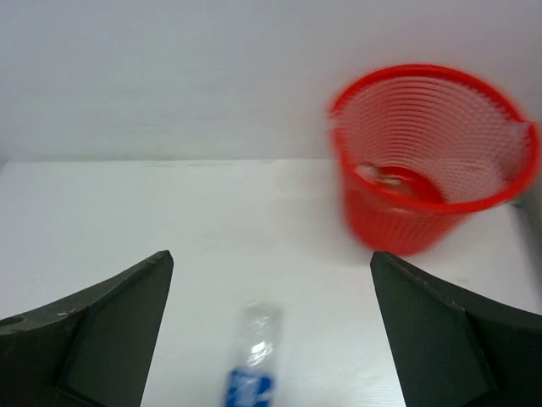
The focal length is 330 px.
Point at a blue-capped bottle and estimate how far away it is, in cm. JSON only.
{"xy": [251, 381], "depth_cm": 43.1}
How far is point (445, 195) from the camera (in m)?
0.561
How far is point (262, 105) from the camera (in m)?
0.581
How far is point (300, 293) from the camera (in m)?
0.543
